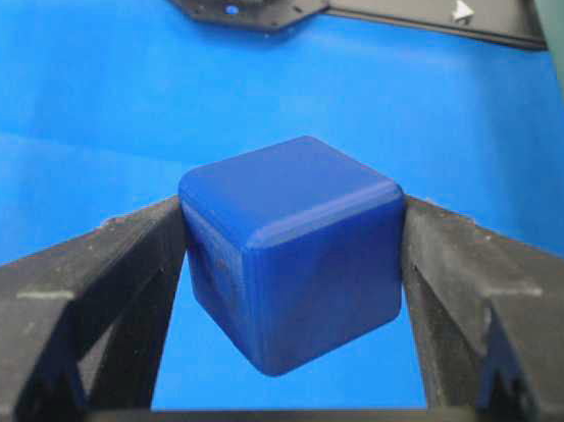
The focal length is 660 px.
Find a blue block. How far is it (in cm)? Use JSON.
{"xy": [291, 250], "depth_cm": 12.5}
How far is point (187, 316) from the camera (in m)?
0.477
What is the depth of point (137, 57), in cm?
62.0
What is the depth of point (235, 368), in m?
0.461
